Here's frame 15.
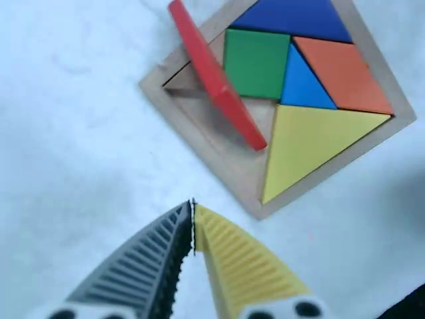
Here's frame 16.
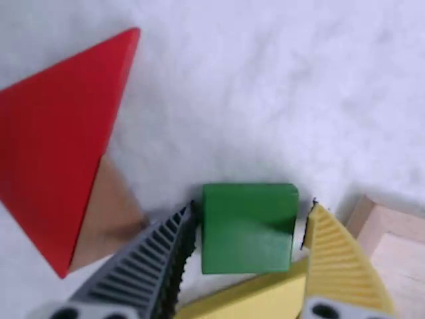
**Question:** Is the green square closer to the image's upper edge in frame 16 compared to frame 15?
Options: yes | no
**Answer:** no

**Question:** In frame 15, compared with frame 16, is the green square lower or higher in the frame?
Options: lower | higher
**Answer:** higher

